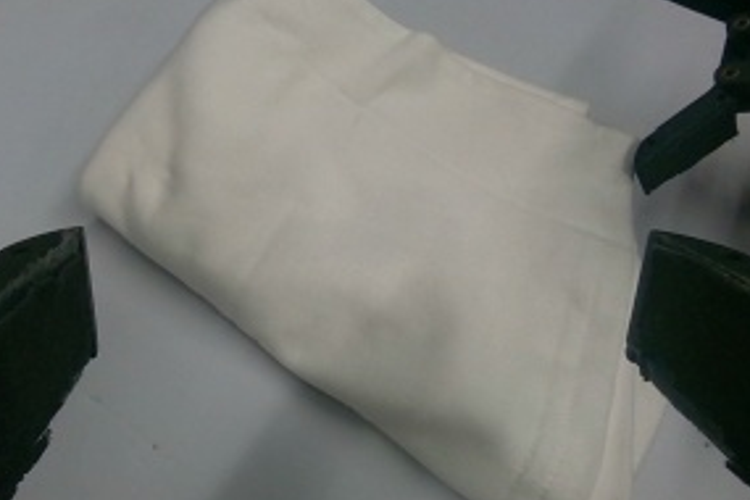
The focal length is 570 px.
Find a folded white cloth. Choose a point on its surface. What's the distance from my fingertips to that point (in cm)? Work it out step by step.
Where the fingertips would meet: pixel (362, 246), depth ≈ 11.2 cm
Folded white cloth: pixel (372, 253), depth ≈ 17.4 cm
Forward = object depth - fingertip depth = 17.4 - 11.2 = 6.2 cm
Right of the fingertips ≈ 0.9 cm
Down from the fingertips ≈ 0.6 cm
Straight-line distance = √(forward² + right² + down²) = √(6.2² + 0.9² + 0.6²) = 6.3 cm
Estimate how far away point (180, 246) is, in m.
0.17
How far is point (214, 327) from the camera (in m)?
0.18
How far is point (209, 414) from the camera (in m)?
0.16
